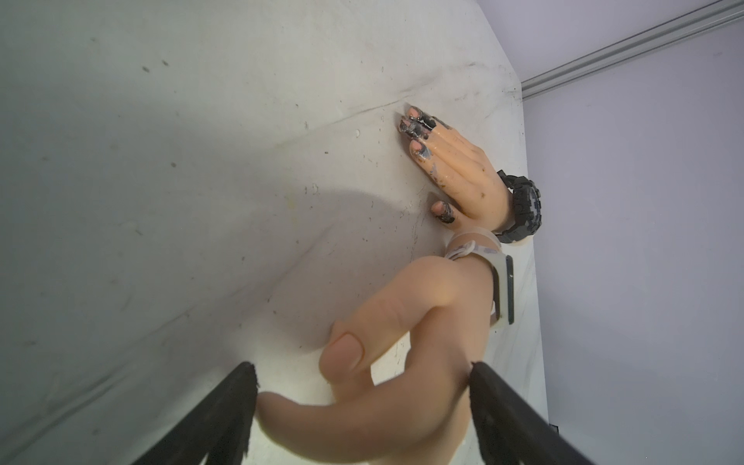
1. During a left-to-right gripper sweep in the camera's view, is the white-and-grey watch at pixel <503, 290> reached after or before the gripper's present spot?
after
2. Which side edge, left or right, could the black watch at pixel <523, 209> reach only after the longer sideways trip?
left
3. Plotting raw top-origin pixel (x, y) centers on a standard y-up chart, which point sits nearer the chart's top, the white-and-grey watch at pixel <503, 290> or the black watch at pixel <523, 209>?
the white-and-grey watch
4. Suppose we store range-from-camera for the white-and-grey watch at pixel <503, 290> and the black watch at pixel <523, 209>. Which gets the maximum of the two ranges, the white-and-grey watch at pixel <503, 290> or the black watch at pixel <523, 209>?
the black watch
